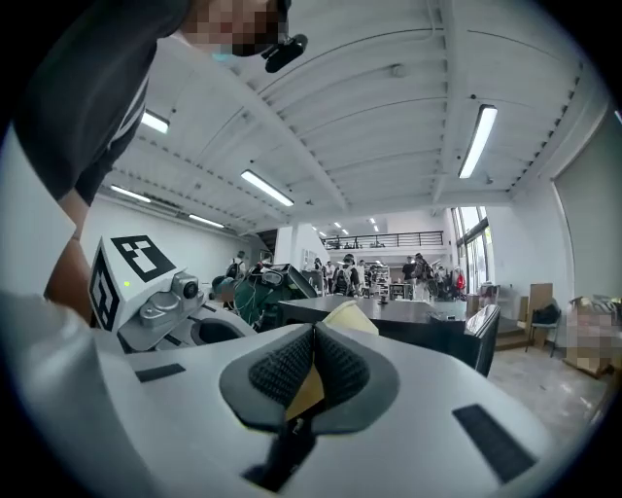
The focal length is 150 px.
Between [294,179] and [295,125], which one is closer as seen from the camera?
[295,125]

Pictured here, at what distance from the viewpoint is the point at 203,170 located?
8.125ft

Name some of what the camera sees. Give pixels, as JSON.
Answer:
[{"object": "container", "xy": [309, 390]}]

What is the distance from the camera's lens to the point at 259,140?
189.1 centimetres

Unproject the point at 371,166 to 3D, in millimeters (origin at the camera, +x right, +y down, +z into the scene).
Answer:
(996, -1449, 2308)

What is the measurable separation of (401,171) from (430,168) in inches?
20.66

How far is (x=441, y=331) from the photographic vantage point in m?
0.187

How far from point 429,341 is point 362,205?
3689 mm

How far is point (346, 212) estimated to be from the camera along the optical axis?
3710mm

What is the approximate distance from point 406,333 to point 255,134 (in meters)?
2.642

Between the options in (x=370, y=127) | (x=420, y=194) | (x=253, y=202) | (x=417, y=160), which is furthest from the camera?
(x=253, y=202)

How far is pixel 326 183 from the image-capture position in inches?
106.30

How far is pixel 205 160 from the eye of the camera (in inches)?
87.01

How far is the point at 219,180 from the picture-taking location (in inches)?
111.37

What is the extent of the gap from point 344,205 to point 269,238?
288.4 cm

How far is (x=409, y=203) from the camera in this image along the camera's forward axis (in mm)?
2960

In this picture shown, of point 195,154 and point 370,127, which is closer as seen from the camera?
point 370,127

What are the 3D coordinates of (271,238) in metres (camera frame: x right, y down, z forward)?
(-1.531, -0.350, 5.016)
